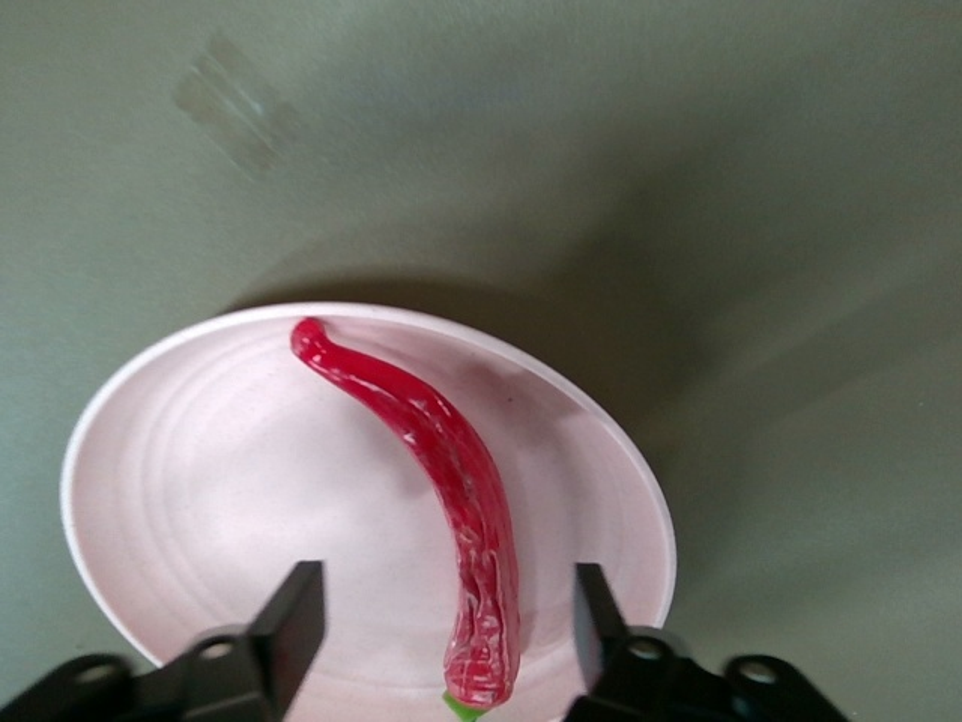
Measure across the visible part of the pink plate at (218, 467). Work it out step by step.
True size ≈ 18.4 cm
Edge pixels: (62, 512), (666, 512)
Size in the image = 666 − 62 = 604 px
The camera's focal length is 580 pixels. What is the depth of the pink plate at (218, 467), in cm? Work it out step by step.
Distance = focal length × true size / size in the image = 580 × 18.4 / 604 = 17.7 cm
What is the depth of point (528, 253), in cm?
16.2
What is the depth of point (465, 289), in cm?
16.8
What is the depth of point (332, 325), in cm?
15.7
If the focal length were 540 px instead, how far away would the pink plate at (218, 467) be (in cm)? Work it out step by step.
Distance = focal length × true size / size in the image = 540 × 18.4 / 604 = 16.5 cm
